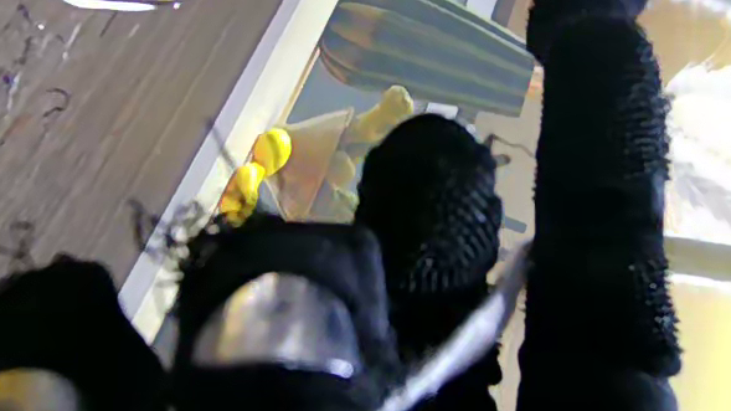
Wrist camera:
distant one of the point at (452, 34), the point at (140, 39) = The point at (452, 34).
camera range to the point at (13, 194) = 24.8 cm.
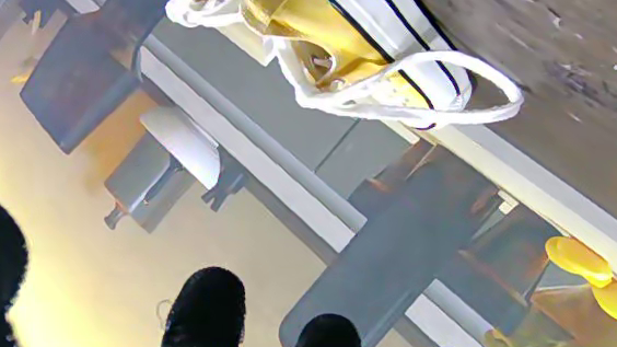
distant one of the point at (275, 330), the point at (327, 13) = The point at (275, 330).
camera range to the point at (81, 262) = 70.8 cm.
